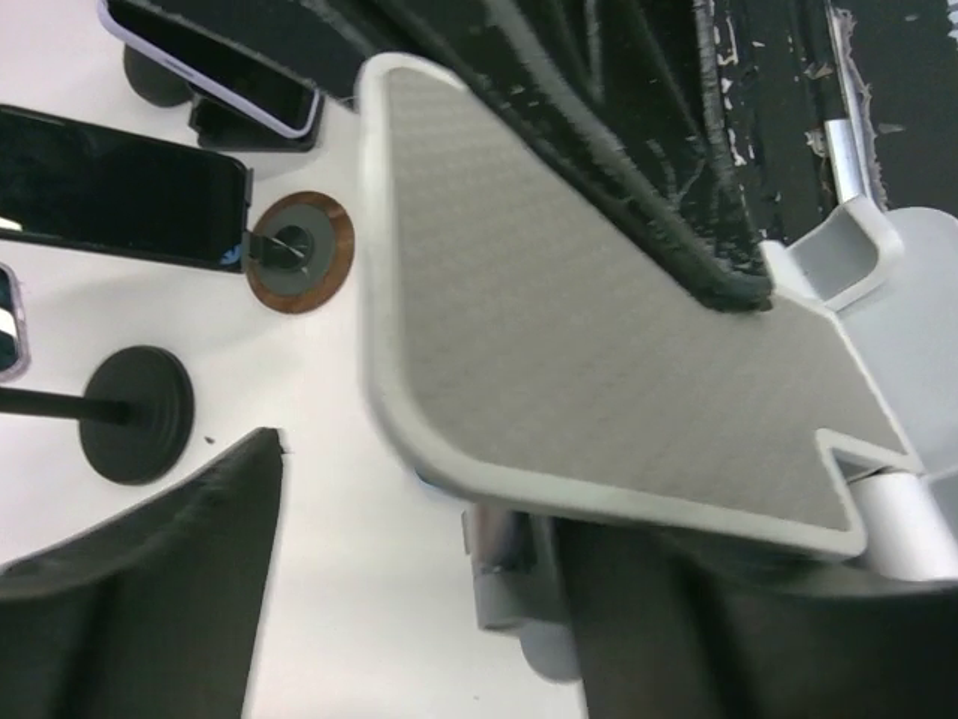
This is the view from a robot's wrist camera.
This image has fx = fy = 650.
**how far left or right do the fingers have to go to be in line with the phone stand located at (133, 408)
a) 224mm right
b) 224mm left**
b

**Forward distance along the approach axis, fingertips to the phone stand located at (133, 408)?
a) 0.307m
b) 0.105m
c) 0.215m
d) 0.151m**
c

